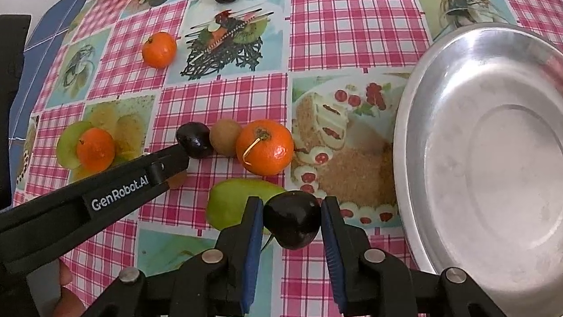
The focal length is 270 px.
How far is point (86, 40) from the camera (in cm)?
31.5
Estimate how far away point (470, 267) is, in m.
0.137
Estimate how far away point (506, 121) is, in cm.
16.6
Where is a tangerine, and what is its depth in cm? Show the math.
Pixel: (264, 144)
Endpoints: (235, 151), (293, 144)
Apparent size = sqrt((293 - 235)^2 + (151 - 144)^2) = 58 px
True size: about 3.7 cm
Distance = focal length * true size / apparent size = 270 * 3.7 / 58 = 17.2 cm
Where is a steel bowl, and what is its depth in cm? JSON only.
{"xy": [509, 161], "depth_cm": 15.6}
